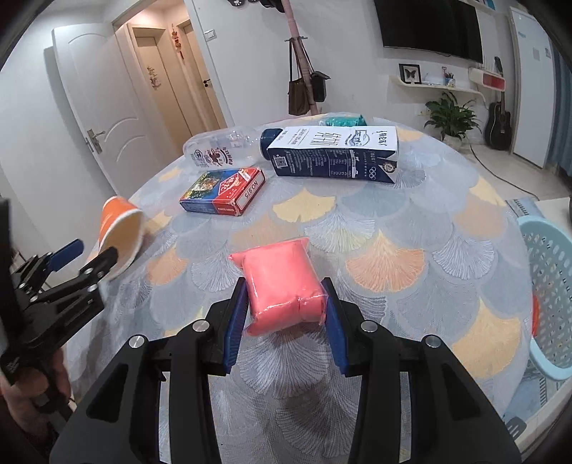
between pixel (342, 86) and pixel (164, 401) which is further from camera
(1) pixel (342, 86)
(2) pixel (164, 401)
(1)
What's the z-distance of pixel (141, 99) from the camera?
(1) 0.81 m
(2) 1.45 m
(2)
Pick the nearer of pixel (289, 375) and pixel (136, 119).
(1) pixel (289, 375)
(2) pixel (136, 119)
(1)
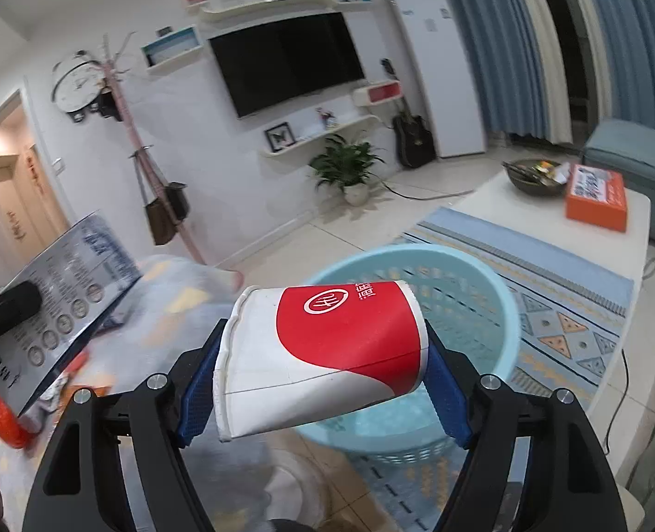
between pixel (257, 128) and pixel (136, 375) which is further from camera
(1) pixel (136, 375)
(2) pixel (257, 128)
(2)
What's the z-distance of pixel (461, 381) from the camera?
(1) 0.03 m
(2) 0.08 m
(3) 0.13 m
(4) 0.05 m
(2)
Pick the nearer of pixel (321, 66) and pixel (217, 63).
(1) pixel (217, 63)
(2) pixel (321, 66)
(1)
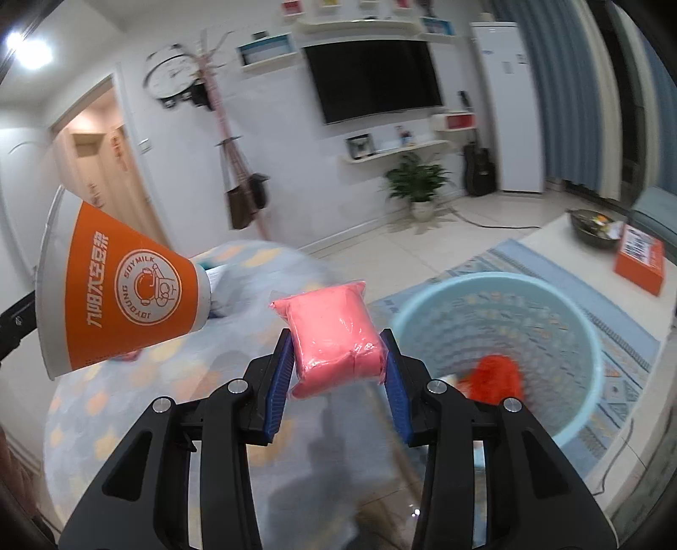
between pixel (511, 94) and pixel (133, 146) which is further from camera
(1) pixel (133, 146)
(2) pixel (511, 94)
(2)
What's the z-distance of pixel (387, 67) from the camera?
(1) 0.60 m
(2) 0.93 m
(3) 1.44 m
(3)
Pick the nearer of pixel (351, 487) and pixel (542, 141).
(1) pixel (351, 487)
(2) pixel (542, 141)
(1)
